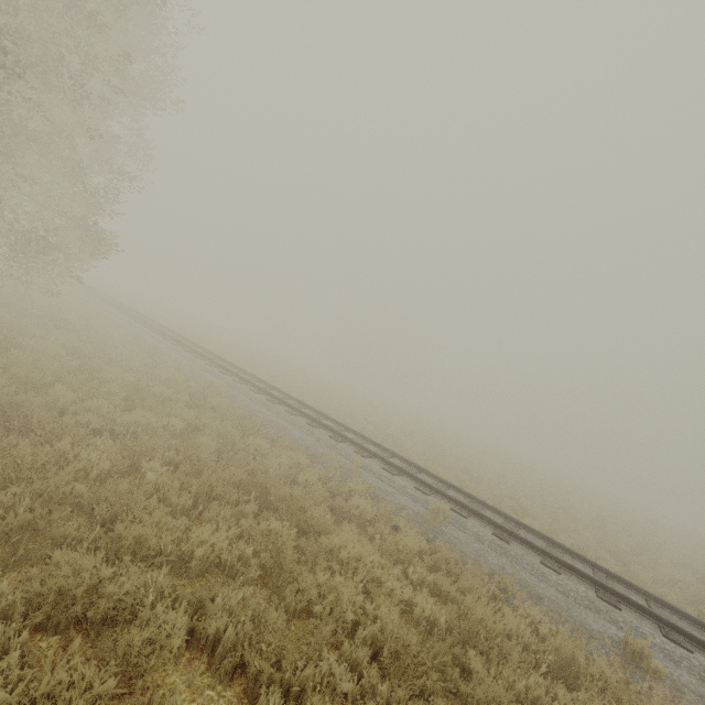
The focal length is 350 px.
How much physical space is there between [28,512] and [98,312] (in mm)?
18139

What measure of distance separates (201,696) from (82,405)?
6169 mm

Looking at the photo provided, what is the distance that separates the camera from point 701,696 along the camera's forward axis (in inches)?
213

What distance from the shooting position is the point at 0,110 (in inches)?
353

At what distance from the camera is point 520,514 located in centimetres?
1302

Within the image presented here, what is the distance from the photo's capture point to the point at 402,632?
3.88 m

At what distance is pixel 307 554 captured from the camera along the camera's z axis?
530cm

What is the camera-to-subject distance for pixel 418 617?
504 centimetres

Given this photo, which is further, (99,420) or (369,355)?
(369,355)

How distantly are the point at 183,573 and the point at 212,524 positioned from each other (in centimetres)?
67

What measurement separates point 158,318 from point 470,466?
83.9ft

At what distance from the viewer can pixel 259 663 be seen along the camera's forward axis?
3.20m

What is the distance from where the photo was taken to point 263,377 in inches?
813

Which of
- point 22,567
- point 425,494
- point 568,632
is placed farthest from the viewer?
point 425,494

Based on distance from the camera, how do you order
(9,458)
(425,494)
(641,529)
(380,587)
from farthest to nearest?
(641,529)
(425,494)
(380,587)
(9,458)

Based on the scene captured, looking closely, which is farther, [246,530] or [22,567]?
[246,530]

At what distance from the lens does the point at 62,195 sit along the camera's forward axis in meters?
13.7

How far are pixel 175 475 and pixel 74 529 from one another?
65.1 inches

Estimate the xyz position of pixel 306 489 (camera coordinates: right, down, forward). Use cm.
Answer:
(-99, 297, 763)

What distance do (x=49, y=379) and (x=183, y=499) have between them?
4.29m

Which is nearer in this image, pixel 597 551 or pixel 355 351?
pixel 597 551

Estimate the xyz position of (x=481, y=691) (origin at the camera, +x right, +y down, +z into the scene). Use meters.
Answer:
(1.32, 3.44, 3.58)
